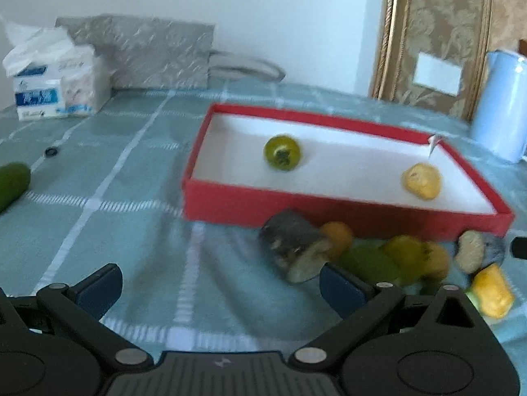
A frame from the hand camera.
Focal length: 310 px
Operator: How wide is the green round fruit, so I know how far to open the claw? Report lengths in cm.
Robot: 3.6
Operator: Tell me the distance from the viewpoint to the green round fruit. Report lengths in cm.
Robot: 27.7
